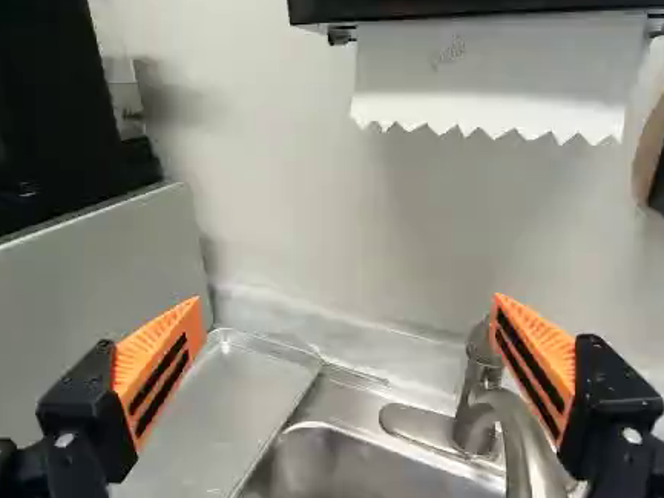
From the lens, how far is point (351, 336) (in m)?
0.629

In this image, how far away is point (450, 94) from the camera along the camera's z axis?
267 millimetres

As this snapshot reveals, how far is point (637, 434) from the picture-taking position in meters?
0.104

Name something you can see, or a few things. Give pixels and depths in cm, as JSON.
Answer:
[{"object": "metal tray", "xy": [216, 439], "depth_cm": 53.3}]

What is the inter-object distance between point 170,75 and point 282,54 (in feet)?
0.714

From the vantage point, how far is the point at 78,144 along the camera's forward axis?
0.450 metres

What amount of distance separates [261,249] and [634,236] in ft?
1.790

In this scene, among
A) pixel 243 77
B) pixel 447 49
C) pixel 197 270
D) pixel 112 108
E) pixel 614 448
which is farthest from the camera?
pixel 197 270

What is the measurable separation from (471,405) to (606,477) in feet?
1.301

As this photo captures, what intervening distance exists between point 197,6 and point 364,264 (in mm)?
462

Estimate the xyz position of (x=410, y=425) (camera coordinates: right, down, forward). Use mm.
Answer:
(113, 252, 536)

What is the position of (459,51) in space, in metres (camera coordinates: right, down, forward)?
(0.094, -0.145, 0.253)

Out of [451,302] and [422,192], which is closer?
[422,192]

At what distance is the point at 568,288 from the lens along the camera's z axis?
1.548 feet

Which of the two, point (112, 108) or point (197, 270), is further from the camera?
point (197, 270)

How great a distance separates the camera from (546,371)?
0.129m

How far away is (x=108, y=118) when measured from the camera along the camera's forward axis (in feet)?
1.561

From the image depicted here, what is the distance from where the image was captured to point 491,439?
0.472 m
